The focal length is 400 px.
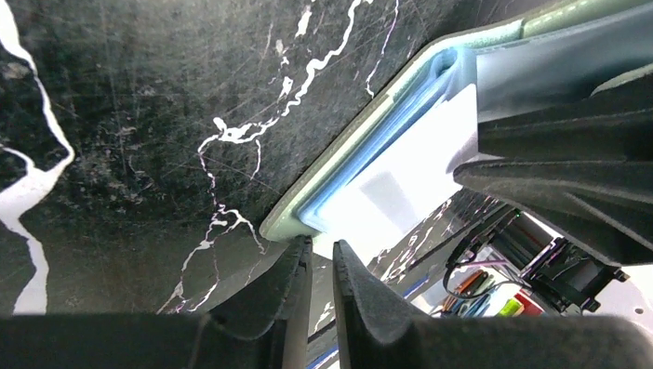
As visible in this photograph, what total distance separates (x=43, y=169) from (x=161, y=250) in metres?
0.040

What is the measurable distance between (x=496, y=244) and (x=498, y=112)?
40.5cm

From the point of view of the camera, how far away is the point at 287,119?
0.329ft

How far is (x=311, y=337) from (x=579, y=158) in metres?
0.219

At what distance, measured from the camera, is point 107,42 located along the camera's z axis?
0.060 m

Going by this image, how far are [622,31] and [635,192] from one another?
1.92 inches

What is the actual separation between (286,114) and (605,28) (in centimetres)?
9.7

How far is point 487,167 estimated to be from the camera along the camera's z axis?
0.512ft

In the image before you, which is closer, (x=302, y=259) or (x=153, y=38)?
(x=153, y=38)

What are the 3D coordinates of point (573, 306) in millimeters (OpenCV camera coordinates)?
(273, 135, 436)

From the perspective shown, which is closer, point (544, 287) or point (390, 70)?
point (390, 70)

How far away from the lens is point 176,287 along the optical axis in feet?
0.388

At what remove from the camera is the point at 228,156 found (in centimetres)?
9.5

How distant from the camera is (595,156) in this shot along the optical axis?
0.501 feet

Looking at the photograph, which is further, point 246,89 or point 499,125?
point 499,125

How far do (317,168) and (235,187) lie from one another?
0.091ft

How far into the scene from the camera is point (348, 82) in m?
0.106

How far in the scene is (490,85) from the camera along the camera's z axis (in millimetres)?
137

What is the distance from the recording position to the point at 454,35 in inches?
4.64

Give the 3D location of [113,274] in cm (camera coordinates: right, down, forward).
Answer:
(-5.1, 2.2, 9.5)

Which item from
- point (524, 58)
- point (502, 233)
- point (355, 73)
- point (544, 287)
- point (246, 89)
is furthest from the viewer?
point (502, 233)

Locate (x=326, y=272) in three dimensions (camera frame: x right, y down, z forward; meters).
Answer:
(0.000, 0.044, 0.198)

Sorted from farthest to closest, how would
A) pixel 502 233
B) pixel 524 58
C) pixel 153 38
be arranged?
pixel 502 233 > pixel 524 58 > pixel 153 38
